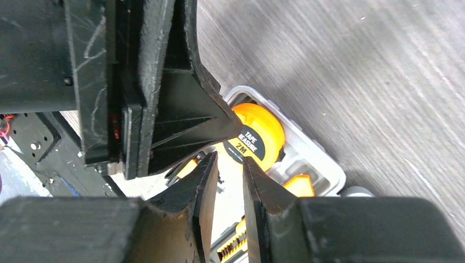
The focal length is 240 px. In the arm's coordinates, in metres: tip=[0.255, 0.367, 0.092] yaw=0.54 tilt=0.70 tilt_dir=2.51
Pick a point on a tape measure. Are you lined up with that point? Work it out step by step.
Tape measure: pixel (259, 142)
Going straight down, the gripper lands at: (256, 130)
Error right in the image ≈ 0.010 m
Error up in the image ≈ 0.000 m
Image right, in the arm's axes = (cos(yaw), sin(yaw)) = (cos(0.54), sin(0.54)) = (0.858, 0.514)
Image up, in the arm's axes = (-sin(yaw), cos(yaw)) = (-0.514, 0.858)
Move = error right × image right + error up × image up = 0.010 × (0.858, 0.514) + 0.000 × (-0.514, 0.858) = (0.009, 0.005) m
New position = tip + move = (0.255, 0.367) + (0.009, 0.005) = (0.264, 0.372) m
Distance to move = √(0.009² + 0.005²) = 0.010 m
Lined up (within 0.02 m)? 0.010 < 0.02, so yes
